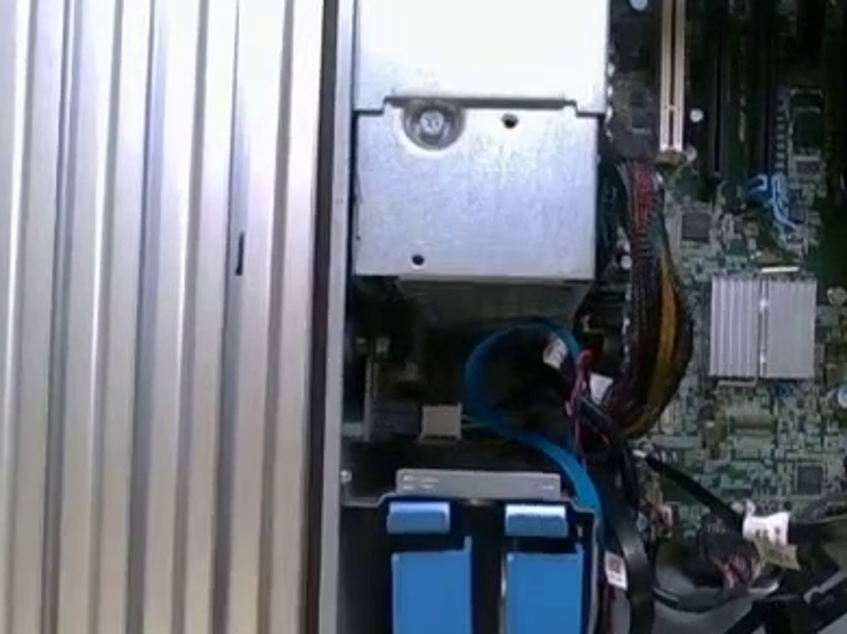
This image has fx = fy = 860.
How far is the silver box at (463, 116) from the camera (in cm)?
22.3
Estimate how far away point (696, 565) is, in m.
0.363
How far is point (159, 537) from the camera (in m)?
0.387
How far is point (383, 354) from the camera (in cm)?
25.0
